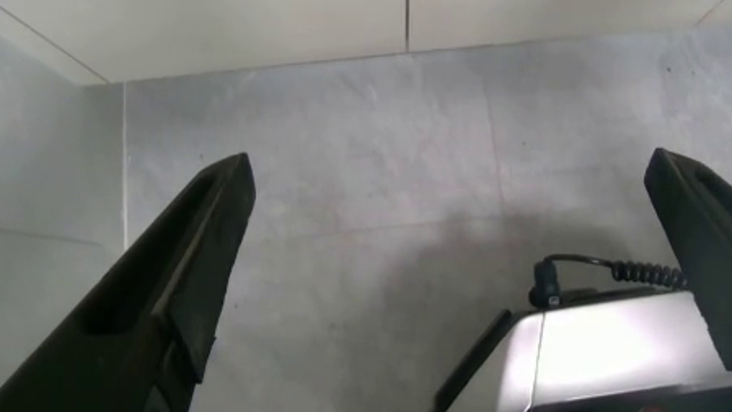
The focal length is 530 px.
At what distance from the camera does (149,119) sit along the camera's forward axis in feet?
2.735

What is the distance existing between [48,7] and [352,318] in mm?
519

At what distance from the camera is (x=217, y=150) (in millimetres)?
825

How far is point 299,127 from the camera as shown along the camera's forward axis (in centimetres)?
82.0

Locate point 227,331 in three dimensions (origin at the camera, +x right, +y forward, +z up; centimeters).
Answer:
(-19.4, 78.9, -17.9)

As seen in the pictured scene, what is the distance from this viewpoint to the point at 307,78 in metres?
0.825

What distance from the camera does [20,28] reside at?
578mm

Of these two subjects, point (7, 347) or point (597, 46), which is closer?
point (7, 347)

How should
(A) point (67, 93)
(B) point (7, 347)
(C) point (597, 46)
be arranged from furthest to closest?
(C) point (597, 46), (A) point (67, 93), (B) point (7, 347)

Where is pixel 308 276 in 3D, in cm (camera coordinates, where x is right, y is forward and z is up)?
(-7.8, 79.3, -10.1)

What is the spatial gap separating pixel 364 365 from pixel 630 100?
568 millimetres

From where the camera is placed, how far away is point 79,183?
2.328 ft

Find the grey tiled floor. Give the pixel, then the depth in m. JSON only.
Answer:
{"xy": [367, 153], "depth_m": 0.809}

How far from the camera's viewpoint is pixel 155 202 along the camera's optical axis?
82.0cm

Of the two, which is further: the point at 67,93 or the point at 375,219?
the point at 375,219

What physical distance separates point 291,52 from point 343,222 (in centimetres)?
25.6

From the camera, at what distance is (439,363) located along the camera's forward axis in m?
0.758

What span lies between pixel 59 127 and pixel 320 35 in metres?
0.337
